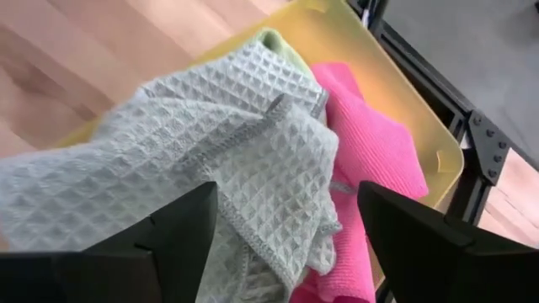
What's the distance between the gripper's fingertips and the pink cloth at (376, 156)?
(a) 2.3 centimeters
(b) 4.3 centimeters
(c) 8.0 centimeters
c
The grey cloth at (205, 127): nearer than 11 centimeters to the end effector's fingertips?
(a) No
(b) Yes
b
